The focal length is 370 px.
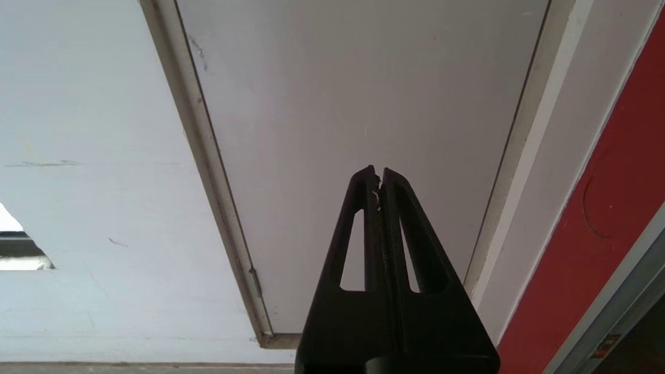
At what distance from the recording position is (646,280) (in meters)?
0.502

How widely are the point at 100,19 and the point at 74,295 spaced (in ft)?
2.376

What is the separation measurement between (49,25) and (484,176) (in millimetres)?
699

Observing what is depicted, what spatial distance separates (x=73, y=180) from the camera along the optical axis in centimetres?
68.4

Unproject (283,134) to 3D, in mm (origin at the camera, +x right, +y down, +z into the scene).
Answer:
(-82, -88, 633)

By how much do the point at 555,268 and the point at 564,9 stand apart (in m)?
0.447

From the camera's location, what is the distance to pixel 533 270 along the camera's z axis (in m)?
0.758

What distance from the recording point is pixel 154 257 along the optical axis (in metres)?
0.810

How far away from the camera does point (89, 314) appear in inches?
38.43

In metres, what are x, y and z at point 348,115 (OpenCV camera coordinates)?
(0.025, -0.115, 0.604)

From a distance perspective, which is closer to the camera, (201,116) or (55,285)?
(201,116)

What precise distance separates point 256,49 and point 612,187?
21.87 inches

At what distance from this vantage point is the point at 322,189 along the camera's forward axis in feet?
2.313

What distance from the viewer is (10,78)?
1.839 feet

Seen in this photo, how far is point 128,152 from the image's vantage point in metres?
0.636

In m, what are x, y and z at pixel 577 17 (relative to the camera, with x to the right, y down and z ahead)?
(0.320, -0.222, 0.480)

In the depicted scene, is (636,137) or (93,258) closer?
(636,137)

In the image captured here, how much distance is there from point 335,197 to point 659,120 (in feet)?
1.616

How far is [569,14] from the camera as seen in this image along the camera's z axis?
0.491 meters

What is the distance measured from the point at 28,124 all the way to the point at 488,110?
2.405 ft

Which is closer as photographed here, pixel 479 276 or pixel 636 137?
pixel 636 137
